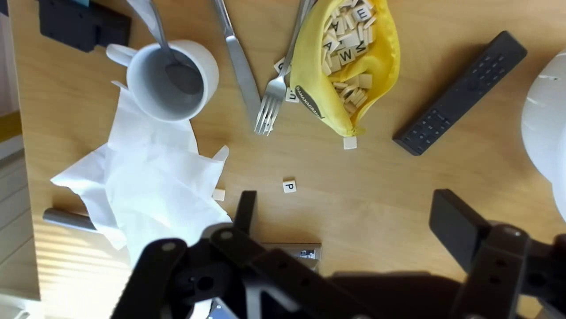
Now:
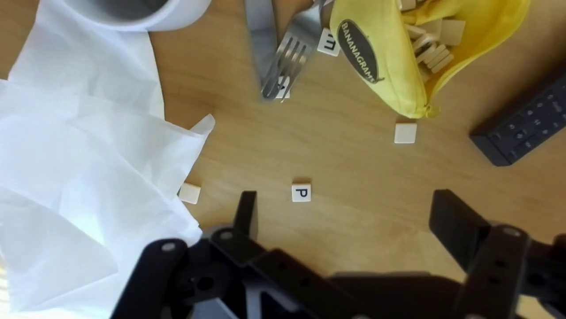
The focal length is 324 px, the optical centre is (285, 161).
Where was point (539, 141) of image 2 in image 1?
[435, 139]
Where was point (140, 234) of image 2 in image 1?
[193, 223]
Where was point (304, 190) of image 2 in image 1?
[291, 185]
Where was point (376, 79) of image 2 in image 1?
[321, 117]
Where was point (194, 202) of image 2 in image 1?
[222, 199]
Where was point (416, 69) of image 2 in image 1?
[343, 109]
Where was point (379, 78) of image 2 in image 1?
[322, 116]
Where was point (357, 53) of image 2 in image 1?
[307, 103]
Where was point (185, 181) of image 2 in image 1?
[215, 188]
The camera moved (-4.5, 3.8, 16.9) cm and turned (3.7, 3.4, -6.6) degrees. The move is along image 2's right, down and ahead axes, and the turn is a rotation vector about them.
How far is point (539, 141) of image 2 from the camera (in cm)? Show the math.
Same point in image 1: (435, 139)
Lens distortion: small
Corrected for the turn = (435, 139) rotated by (-3.7, -3.4, 6.6) degrees = (412, 176)
Disparity in x = 412 - 539 = -127 px
Pixels from centre = 412 - 285 = 127 px
Depth = (focal length · move right - pixels from centre · move ahead) / disparity = (324 · (-4.5) - 127 · 16.9) / (-127) = (-1458 - 2146.3) / (-127) = -3604.3 / (-127) = 28.4 cm
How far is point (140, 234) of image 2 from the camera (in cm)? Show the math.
Same point in image 1: (193, 223)
Lens distortion: small
Corrected for the turn = (193, 223) rotated by (-3.7, -3.4, 6.6) degrees = (162, 234)
Disparity in x = 162 - 140 = 22 px
Pixels from centre = 162 - 285 = -123 px
Depth = (focal length · move right - pixels from centre · move ahead) / disparity = (324 · (-4.5) - (-123) · 16.9) / 22 = (-1458 - (-2078.7)) / 22 = 620.7 / 22 = 28.2 cm
